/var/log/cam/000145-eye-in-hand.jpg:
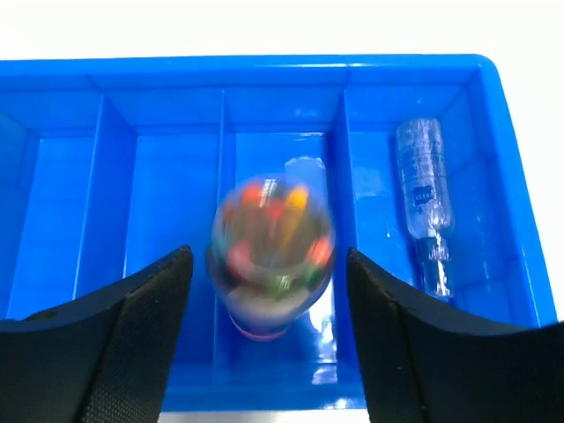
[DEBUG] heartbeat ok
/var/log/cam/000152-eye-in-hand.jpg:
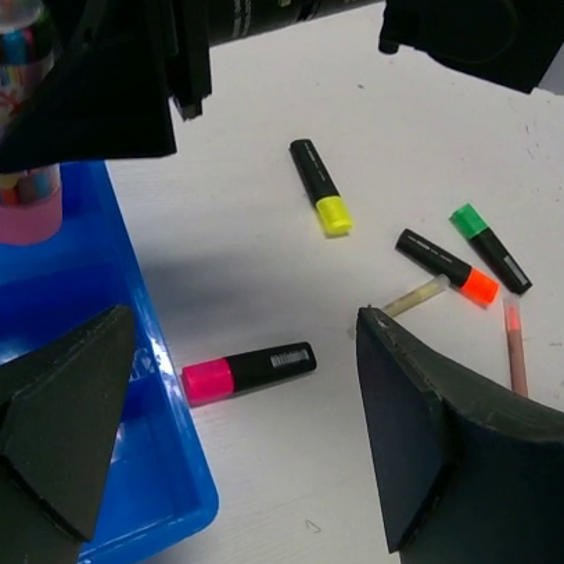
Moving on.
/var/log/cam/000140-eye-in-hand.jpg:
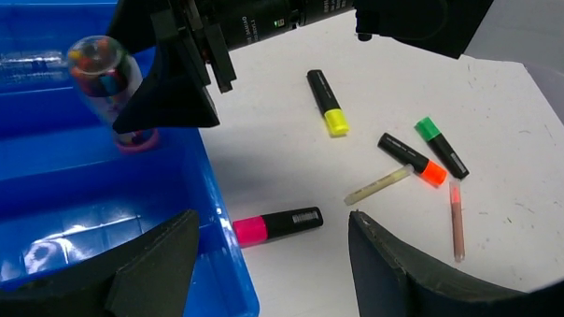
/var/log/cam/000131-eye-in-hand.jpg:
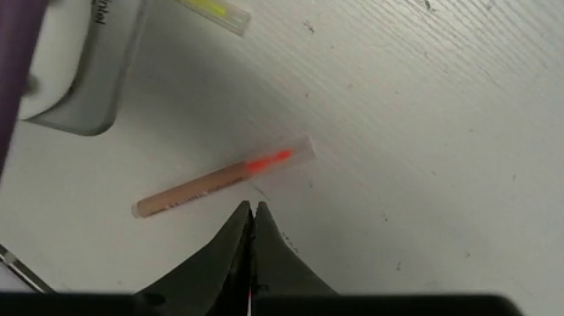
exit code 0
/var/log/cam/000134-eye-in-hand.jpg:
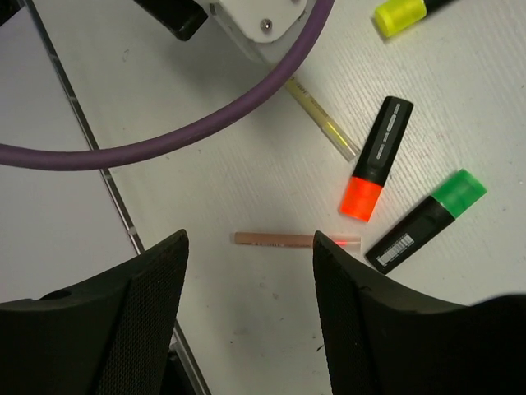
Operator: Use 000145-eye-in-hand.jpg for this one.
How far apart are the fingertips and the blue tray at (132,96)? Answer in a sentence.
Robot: The gap from the gripper tips to the blue tray at (132,96) is around 16.2 cm.
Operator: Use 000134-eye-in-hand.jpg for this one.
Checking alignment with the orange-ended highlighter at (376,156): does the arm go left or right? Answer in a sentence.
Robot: With respect to the fingers, the orange-ended highlighter at (376,156) is located on the right.
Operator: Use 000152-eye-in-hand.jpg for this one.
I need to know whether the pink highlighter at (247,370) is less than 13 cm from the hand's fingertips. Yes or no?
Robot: No.
